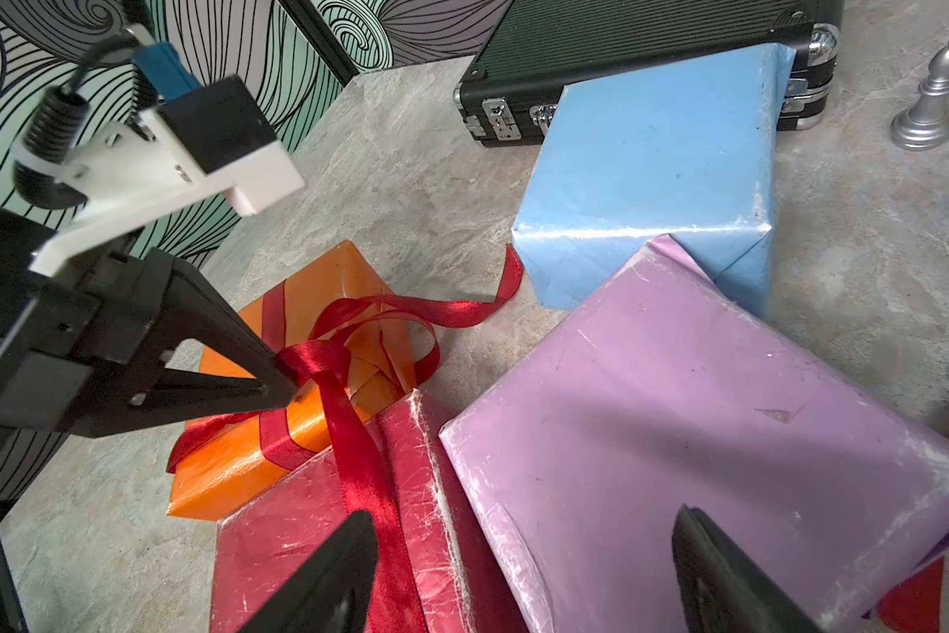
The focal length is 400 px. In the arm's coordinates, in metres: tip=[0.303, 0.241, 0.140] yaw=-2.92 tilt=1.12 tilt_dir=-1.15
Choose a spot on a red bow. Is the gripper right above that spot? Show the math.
Red bow: at (319, 355)
Going straight down, the gripper lands at: (578, 557)
Error right in the image ≈ -0.129 m
Error up in the image ≈ 0.087 m
Image right, in the arm's axes = (cos(yaw), sin(yaw)) = (cos(-2.92), sin(-2.92)) = (-0.976, -0.220)
Image up, in the arm's axes = (-sin(yaw), cos(yaw)) = (0.220, -0.976)
Move = error right · image right + error up · image up = -0.129 · (-0.976, -0.220) + 0.087 · (0.220, -0.976) = (0.145, -0.057) m
Goal = tip + move = (0.303, 0.241) + (0.145, -0.057) = (0.448, 0.184) m
Distance to move = √(0.145² + (-0.057)²) = 0.156 m
Lined up (within 0.02 m)? 0.156 ≥ 0.02, so no
